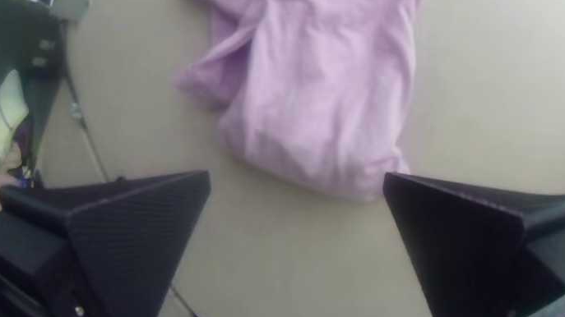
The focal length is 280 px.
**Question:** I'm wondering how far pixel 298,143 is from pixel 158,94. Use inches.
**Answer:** The distance separating pixel 158,94 and pixel 298,143 is roughly 7.0 inches.

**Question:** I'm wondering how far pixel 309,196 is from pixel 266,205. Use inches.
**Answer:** The distance separating pixel 266,205 and pixel 309,196 is roughly 1.6 inches.

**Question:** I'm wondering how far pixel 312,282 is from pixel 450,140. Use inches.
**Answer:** The distance separating pixel 450,140 and pixel 312,282 is roughly 6.7 inches.

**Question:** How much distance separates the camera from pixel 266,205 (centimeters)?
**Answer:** Looking through the camera, pixel 266,205 is about 24.7 centimeters away.

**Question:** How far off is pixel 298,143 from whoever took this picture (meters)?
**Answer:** Pixel 298,143 has a depth from the camera of 0.188 meters.

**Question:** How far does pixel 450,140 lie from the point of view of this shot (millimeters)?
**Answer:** The estimated depth of pixel 450,140 from the camera is 185 millimeters.

